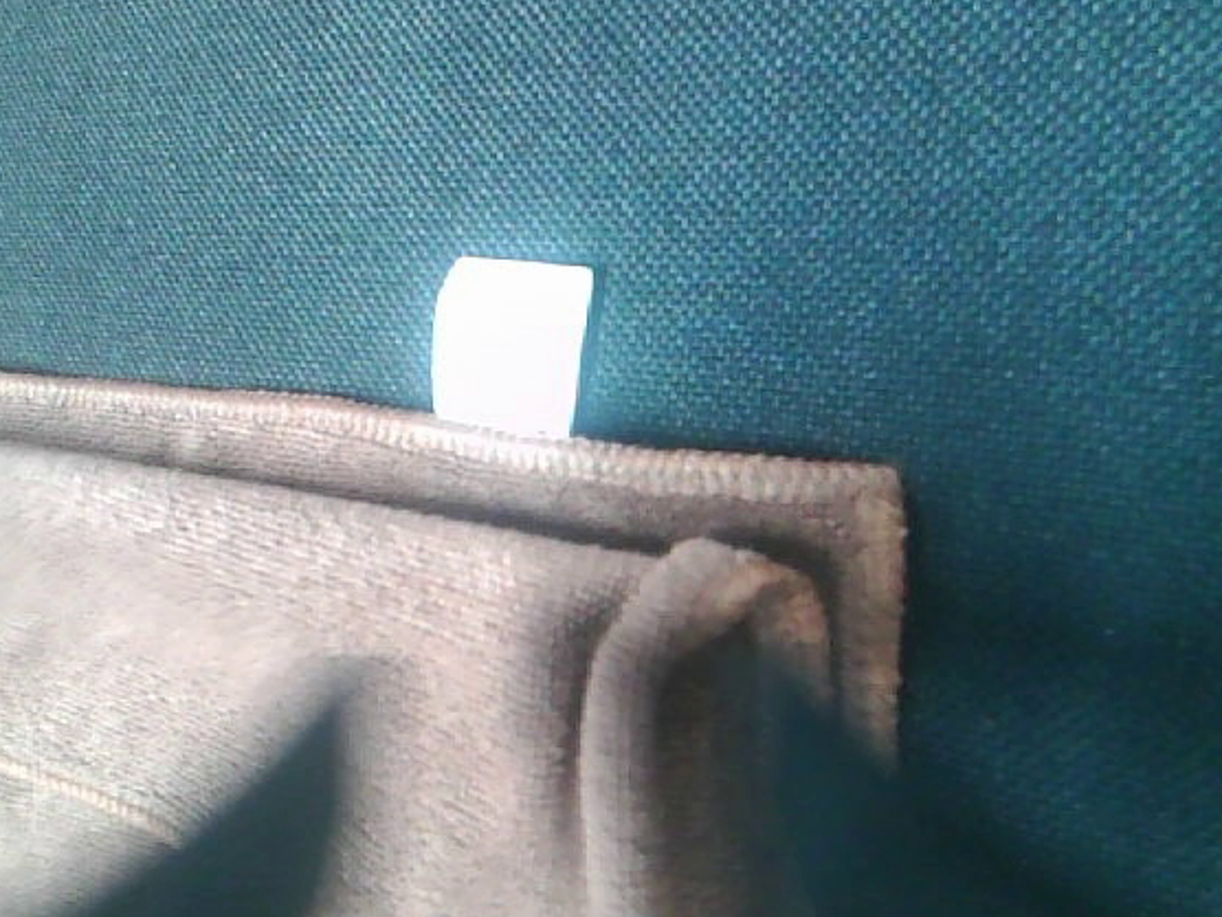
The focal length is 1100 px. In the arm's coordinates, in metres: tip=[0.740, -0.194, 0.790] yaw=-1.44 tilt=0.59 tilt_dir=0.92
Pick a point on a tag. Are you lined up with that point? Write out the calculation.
Tag: at (515, 344)
Spot straight below the gripper: (592, 712)
Offset right in the picture ≈ -0.021 m
Offset up in the picture ≈ 0.048 m
Picture right, in the arm's axes = (cos(yaw), sin(yaw)) = (cos(-1.44), sin(-1.44)) = (0.130, -0.991)
Picture up, in the arm's axes = (-sin(yaw), cos(yaw)) = (0.991, 0.130)
Move = offset right × picture right + offset up × picture up = -0.021 × (0.130, -0.991) + 0.048 × (0.991, 0.130) = (0.045, 0.027) m
New position = tip + move = (0.740, -0.194) + (0.045, 0.027) = (0.785, -0.167) m
Distance to move = √(0.045² + 0.027²) = 0.052 m
Lined up (within 0.02 m)? 0.052 ≥ 0.02, so no
